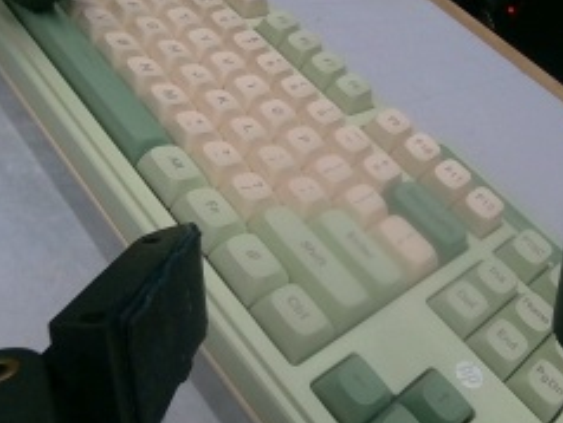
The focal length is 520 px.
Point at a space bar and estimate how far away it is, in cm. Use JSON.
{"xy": [121, 116], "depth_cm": 19.0}
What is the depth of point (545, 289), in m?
0.203
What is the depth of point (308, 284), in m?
0.170
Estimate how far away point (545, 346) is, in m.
0.185
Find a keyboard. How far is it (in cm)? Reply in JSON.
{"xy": [405, 379], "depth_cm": 16.3}
